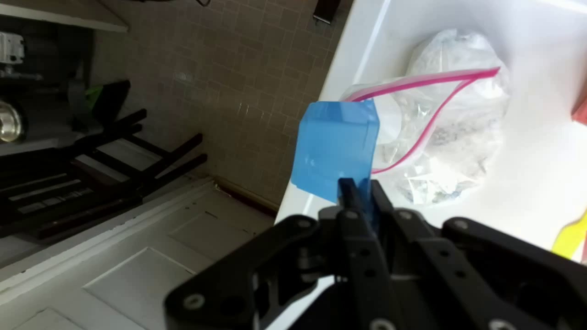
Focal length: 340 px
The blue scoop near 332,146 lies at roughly 7 inches from the camera.
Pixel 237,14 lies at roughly 54 inches from the camera.
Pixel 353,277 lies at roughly 3 inches from the camera.
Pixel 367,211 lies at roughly 6 inches from the camera.
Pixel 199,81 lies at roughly 59 inches from the camera.
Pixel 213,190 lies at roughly 63 inches from the camera.
